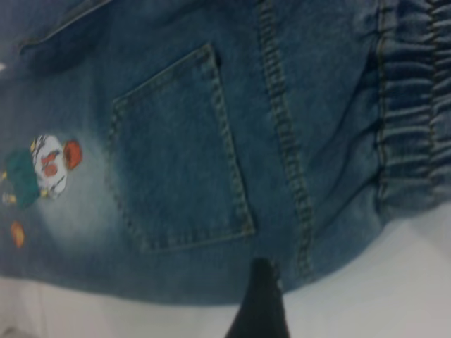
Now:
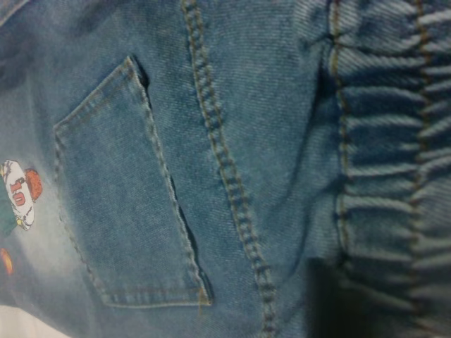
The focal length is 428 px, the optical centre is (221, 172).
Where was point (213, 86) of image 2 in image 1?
[279, 65]
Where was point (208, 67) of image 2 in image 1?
[276, 52]
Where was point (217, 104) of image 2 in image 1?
[281, 78]
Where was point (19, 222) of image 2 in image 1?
[44, 193]
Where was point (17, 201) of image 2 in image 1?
[46, 172]
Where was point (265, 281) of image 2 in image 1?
[305, 205]
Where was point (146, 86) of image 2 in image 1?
[219, 66]
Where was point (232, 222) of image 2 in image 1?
[282, 165]
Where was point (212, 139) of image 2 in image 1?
[274, 103]
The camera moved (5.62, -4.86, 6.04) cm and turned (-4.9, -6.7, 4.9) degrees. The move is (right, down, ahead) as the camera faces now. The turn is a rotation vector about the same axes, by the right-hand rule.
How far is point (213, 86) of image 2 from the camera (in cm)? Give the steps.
Same point in image 1: (279, 65)
Lens distortion: small
With the camera's turn undone = (279, 65) rotated by (4.9, 6.7, -4.9) degrees = (322, 15)
Parallax in x = 322 - 213 = 109 px
Pixels from centre = 322 - 221 = 101 px
Depth = (focal length · move right - pixels from centre · move ahead) / parallax = (428 · 5.62 - 101 · 6.04) / 109 = (2405.36 - 610.04) / 109 = 1795.32 / 109 = 16.5 cm
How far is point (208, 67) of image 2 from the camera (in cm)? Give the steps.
Same point in image 1: (276, 52)
Lens distortion: small
With the camera's turn undone = (276, 52) rotated by (4.9, 6.7, -4.9) degrees = (318, 2)
Parallax in x = 318 - 208 = 110 px
Pixels from centre = 318 - 221 = 97 px
Depth = (focal length · move right - pixels from centre · move ahead) / parallax = (428 · 5.62 - 97 · 6.04) / 110 = (2405.36 - 585.88) / 110 = 1819.48 / 110 = 16.5 cm
